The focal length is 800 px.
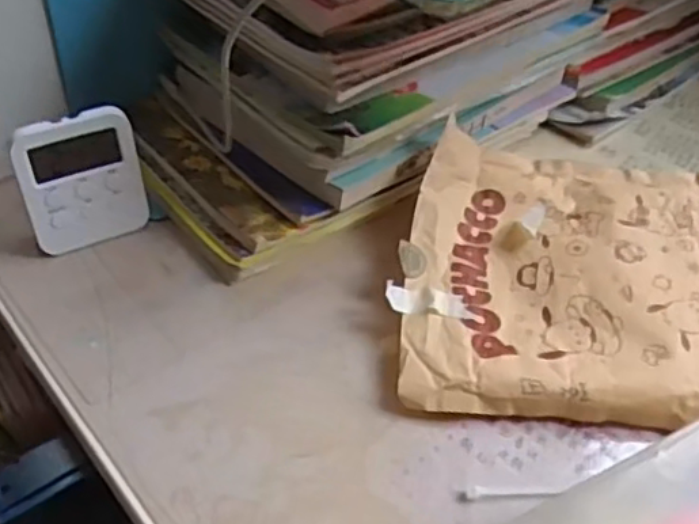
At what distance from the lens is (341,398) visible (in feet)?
1.402

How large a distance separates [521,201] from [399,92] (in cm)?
10.5

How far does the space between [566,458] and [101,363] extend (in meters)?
0.252

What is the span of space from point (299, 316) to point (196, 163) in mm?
145

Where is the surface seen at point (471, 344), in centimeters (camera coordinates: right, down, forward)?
(6.6, 4.4, 43.4)

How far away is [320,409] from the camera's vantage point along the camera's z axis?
42.2 centimetres

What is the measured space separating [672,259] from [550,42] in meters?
0.186

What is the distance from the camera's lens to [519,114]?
58.7 cm

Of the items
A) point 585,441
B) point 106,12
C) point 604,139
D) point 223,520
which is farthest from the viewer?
point 604,139

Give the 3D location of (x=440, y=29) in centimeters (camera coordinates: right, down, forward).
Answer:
(5.4, -13.8, 47.9)

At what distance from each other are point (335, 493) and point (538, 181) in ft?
0.836

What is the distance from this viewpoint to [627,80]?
0.645 metres

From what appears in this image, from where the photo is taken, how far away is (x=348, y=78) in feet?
1.455

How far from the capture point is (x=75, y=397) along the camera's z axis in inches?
16.31

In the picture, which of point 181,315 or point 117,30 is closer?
point 181,315

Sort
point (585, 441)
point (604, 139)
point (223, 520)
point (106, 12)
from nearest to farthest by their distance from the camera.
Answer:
point (223, 520) → point (585, 441) → point (106, 12) → point (604, 139)

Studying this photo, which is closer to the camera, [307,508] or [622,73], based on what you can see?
[307,508]

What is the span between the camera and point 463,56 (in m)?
0.536

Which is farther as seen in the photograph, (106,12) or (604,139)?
(604,139)

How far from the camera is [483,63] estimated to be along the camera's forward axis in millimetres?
546

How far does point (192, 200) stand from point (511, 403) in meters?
0.243

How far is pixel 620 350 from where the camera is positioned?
16.99 inches

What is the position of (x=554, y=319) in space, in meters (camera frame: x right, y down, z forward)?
(0.114, 0.032, 0.451)
